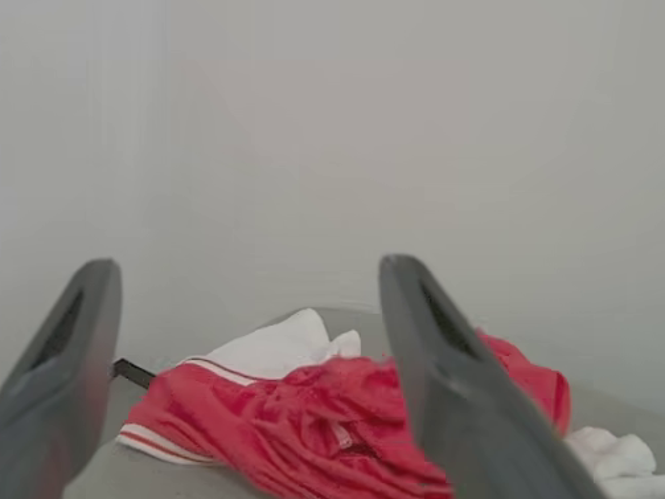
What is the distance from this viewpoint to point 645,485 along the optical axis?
1.290ft

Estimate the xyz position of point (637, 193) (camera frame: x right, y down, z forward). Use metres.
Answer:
(0.269, -0.051, 0.607)

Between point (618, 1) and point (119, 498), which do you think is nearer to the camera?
point (119, 498)

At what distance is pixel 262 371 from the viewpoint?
47.0 cm

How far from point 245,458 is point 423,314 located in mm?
291

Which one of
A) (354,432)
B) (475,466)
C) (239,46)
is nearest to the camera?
(475,466)

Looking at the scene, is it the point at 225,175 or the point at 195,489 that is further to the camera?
the point at 225,175

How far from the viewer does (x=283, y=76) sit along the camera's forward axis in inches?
27.31

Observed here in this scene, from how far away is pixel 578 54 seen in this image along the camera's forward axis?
584 millimetres

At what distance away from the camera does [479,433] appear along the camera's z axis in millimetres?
75

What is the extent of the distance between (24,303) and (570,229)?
23.76 inches

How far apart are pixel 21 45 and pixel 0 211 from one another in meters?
0.179

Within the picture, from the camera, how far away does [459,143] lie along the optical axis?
64.8cm

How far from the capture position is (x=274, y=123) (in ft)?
2.353

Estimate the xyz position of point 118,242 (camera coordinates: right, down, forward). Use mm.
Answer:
(-288, -8, 845)

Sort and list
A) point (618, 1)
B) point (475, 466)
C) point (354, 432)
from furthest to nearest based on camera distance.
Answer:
point (618, 1)
point (354, 432)
point (475, 466)

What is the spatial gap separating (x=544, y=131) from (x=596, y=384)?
25.5 cm

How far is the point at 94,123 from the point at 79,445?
2.425 feet

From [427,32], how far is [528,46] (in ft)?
0.305

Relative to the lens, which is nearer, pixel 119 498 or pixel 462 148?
pixel 119 498

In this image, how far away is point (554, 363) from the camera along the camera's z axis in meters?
0.688

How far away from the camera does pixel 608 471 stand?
39.5cm

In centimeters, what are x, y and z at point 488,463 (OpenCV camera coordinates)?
(1.6, 2.2, 7.3)
